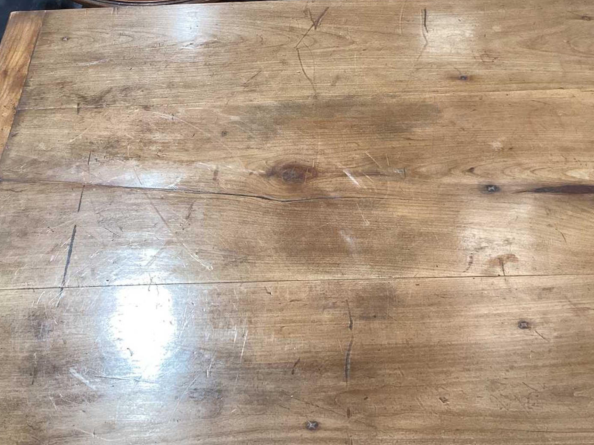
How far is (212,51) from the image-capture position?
94 cm

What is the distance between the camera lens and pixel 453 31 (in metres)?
0.96

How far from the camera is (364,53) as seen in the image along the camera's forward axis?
93cm

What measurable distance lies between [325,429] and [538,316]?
0.26 m

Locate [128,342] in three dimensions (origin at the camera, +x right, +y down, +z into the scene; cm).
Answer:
(-18, 13, 69)

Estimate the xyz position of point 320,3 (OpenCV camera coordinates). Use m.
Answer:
(0.04, -0.34, 1.00)

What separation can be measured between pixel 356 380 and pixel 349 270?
128 millimetres

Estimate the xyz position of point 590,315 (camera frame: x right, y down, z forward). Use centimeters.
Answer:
(31, 10, 71)

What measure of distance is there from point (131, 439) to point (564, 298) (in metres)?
0.48

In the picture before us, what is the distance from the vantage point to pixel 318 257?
0.74 metres

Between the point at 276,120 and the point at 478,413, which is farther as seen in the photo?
the point at 276,120

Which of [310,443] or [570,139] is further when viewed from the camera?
[570,139]

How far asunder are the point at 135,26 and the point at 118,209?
34cm

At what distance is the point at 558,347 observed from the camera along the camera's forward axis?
0.69 m

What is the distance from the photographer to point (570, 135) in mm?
846

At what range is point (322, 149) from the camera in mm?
839

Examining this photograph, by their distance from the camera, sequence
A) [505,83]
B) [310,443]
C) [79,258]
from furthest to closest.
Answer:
[505,83]
[79,258]
[310,443]

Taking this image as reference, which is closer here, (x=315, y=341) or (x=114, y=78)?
(x=315, y=341)

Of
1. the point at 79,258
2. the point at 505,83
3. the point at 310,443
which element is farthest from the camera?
the point at 505,83

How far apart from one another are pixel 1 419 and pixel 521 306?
0.55 metres

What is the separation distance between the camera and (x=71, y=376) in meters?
0.66

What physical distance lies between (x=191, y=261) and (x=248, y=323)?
103 millimetres

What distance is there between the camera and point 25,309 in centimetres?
70
